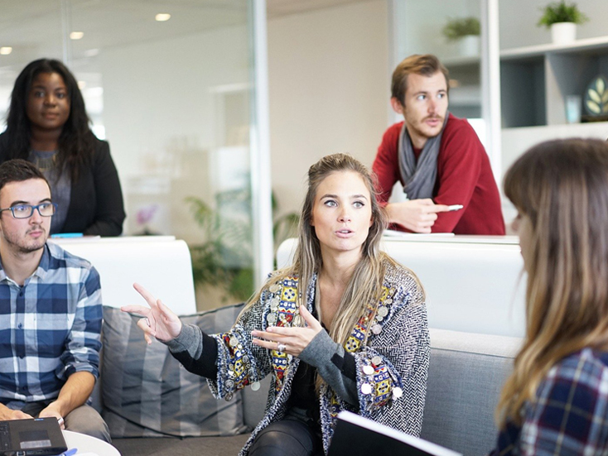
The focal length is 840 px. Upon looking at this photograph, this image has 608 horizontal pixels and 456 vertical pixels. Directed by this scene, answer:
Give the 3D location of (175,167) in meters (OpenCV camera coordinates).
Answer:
(-0.71, -0.33, 4.63)

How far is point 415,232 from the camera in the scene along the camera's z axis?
2784 millimetres

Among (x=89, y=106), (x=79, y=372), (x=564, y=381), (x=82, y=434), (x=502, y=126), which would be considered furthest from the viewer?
(x=502, y=126)

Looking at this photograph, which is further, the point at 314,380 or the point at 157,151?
the point at 157,151

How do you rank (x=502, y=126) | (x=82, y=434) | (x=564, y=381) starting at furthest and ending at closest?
(x=502, y=126), (x=82, y=434), (x=564, y=381)

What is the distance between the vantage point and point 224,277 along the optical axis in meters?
4.81

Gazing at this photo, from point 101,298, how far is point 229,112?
2355mm

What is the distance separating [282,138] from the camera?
7423mm

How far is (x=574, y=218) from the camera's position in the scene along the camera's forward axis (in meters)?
1.16

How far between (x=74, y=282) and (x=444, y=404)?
3.75 feet

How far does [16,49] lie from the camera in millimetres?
4168

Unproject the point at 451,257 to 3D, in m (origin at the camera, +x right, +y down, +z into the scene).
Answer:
(0.42, 0.09, 2.42)

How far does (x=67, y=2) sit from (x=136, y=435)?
2.56 m

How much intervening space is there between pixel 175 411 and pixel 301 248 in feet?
2.52

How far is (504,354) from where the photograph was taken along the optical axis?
2.09 meters

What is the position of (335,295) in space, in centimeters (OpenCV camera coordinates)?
(8, 17, 217)

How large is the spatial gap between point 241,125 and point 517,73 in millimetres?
1841

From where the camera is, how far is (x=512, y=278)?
2.28 metres

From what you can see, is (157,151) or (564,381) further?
(157,151)

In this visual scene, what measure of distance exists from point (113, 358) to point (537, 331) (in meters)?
1.77

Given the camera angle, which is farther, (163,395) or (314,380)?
(163,395)

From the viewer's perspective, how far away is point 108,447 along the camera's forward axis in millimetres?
1773

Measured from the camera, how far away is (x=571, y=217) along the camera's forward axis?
116 cm
